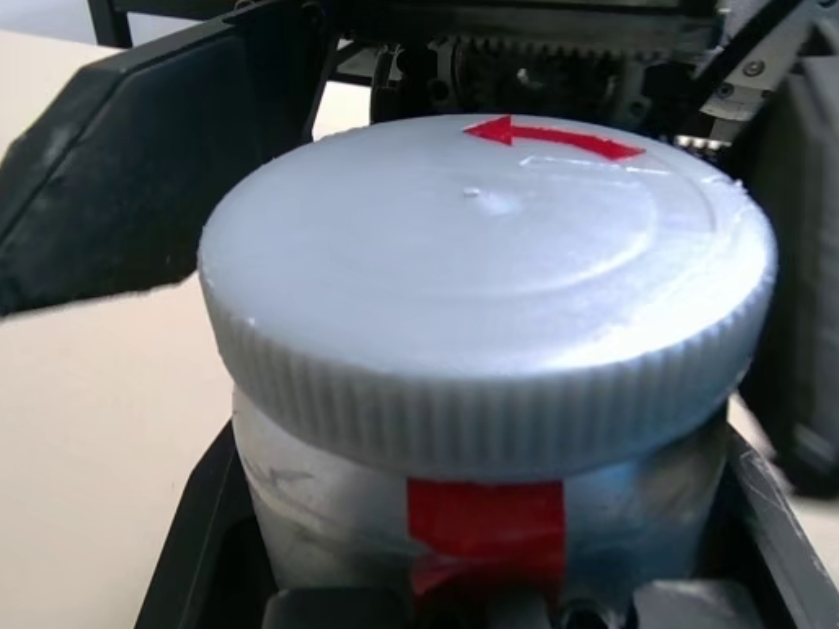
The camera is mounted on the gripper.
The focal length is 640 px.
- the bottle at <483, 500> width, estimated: 5 centimeters
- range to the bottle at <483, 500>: 6 centimeters
